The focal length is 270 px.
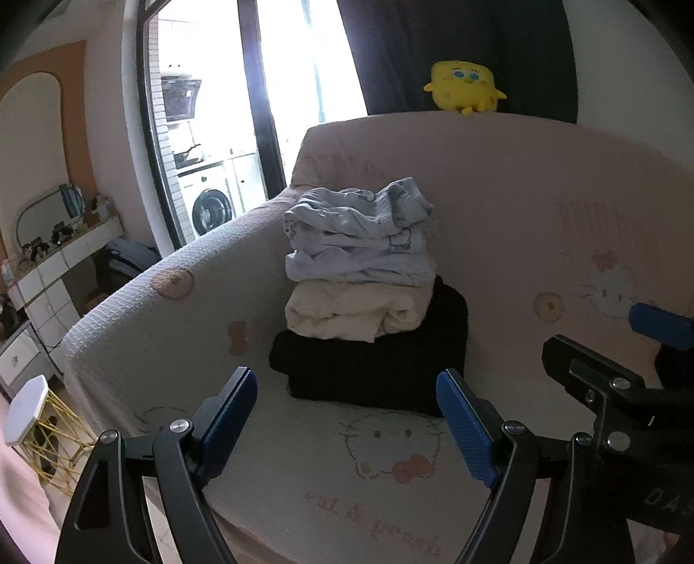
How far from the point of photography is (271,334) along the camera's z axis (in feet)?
1.373

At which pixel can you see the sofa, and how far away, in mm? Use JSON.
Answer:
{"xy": [549, 224], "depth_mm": 441}

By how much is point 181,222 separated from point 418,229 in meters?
1.666

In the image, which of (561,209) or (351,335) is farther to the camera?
(561,209)

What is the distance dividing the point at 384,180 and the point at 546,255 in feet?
1.289

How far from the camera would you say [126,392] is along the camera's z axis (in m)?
0.206

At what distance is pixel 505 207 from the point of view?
1.586 ft

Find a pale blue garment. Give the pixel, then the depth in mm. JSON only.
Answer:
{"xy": [363, 233], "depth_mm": 274}

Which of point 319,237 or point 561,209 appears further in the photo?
point 561,209

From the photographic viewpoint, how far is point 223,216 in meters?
2.229

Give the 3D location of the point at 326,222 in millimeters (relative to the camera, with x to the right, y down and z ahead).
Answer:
(-21, -61, 277)

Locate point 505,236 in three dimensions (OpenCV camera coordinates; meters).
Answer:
(0.327, -0.097, 0.491)

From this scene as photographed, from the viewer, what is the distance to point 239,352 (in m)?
0.363

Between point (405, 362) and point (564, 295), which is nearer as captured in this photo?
point (405, 362)

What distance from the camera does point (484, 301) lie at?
0.488 metres

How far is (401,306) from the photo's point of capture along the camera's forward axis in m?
0.297

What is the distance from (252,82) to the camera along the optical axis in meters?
0.779

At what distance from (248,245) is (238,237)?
0.067ft

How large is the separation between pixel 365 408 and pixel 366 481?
0.105m

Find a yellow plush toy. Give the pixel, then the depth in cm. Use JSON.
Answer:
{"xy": [465, 87], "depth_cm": 46.2}
